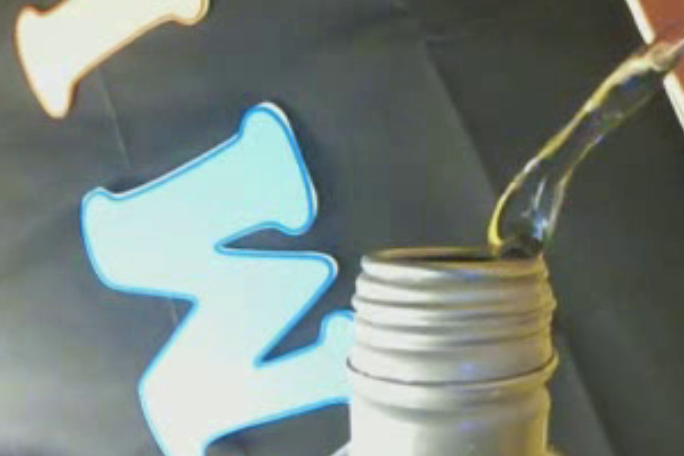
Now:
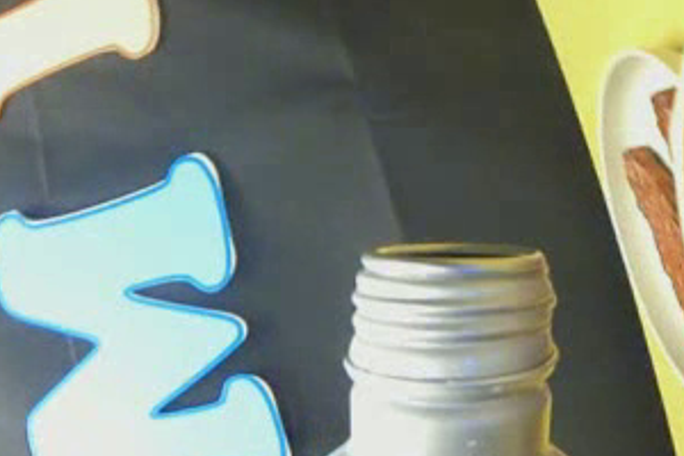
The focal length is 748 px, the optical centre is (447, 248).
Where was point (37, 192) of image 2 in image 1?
[119, 166]
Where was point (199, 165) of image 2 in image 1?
[269, 113]
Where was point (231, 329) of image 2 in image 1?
[321, 268]
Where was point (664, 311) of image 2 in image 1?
out of view
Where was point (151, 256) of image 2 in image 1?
[236, 209]
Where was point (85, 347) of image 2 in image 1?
[184, 307]
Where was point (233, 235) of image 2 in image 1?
[311, 175]
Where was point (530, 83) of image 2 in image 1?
out of view
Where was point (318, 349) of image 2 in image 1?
hidden
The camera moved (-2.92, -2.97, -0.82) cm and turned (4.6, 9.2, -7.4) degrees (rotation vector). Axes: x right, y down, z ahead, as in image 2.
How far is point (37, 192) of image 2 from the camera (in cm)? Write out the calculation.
In image 1: (119, 166)
Lens distortion: too large to triangulate
Estimated depth ≈ 72.0 cm
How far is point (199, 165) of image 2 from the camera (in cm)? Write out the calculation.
In image 1: (269, 113)
Lens distortion: too large to triangulate
Estimated depth ≈ 69.9 cm
